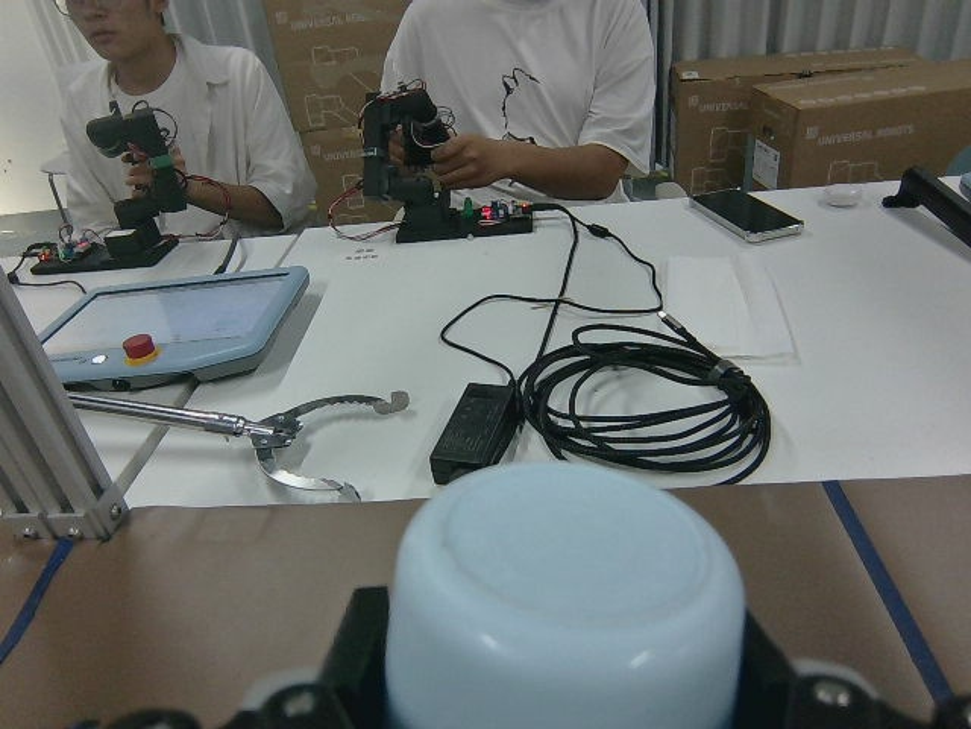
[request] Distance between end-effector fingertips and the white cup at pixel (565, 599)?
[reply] 5.7 cm
